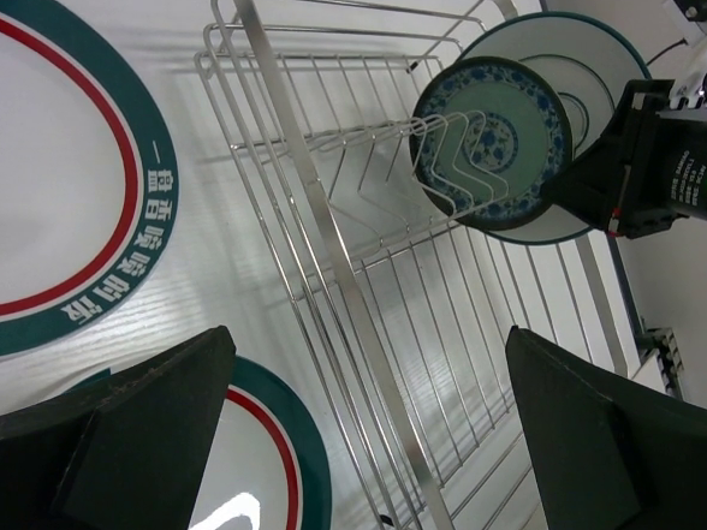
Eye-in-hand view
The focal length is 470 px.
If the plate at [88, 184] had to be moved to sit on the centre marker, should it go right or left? right
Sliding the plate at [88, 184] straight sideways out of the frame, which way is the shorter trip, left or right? left
